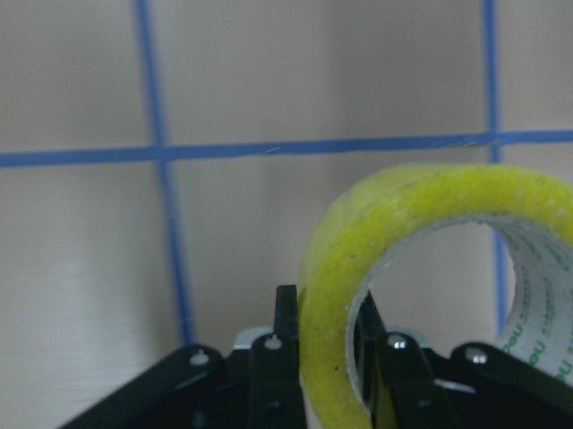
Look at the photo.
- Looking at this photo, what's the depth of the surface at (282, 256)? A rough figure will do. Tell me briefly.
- Estimated at 28 cm.
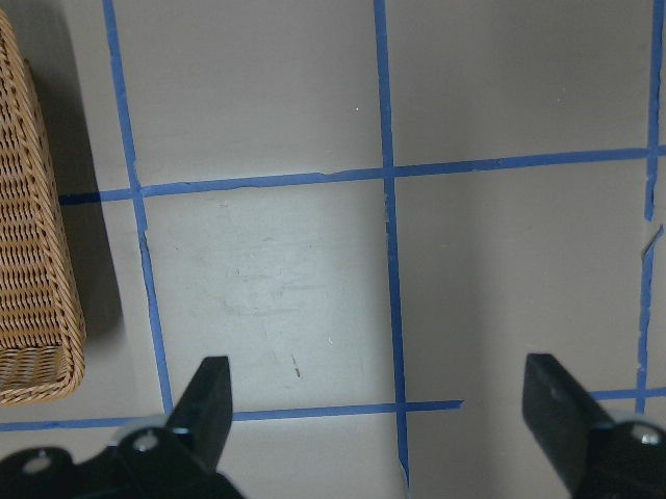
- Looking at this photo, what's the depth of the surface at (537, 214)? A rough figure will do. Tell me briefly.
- Estimated at 46 cm.
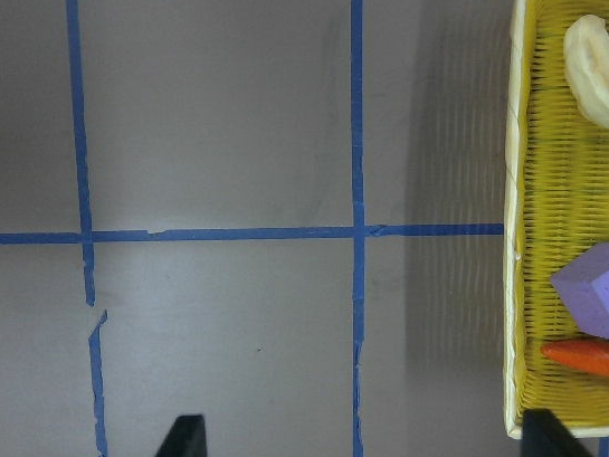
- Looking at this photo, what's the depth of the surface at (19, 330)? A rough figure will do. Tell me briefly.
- Estimated at 49 cm.
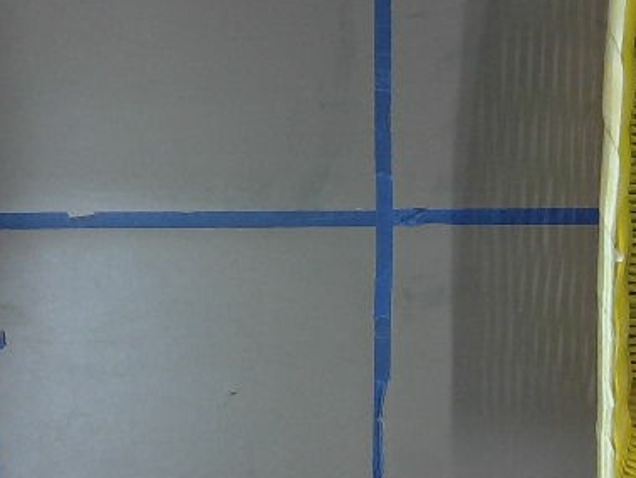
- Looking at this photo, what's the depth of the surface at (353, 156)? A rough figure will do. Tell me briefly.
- Estimated at 46 cm.
